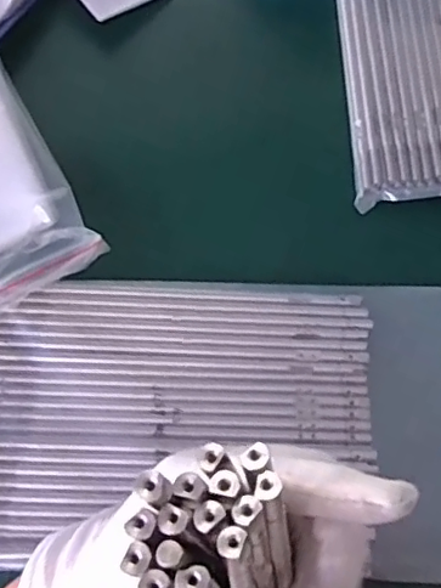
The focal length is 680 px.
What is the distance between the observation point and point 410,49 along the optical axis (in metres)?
0.509

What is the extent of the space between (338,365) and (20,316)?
21.0cm

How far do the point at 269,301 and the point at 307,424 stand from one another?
0.086 metres

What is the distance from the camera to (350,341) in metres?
0.438

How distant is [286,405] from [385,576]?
117 millimetres

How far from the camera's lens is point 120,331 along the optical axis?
0.456 metres

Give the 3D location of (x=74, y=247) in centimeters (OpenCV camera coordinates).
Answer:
(-9.5, -3.0, 46.6)

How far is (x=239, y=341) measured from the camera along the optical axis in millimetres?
444

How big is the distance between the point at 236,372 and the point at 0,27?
0.344 metres

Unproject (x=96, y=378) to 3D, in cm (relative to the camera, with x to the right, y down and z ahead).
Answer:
(-7.8, 5.6, 44.9)

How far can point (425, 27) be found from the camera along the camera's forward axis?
51.4 cm

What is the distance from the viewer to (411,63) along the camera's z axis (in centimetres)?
50.3

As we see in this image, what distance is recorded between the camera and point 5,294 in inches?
17.97

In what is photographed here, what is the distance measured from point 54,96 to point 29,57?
0.035 meters

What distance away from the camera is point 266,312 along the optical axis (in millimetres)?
450

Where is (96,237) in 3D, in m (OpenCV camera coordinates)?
(-0.082, -0.038, 0.472)

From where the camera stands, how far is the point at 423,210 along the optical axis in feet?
1.813
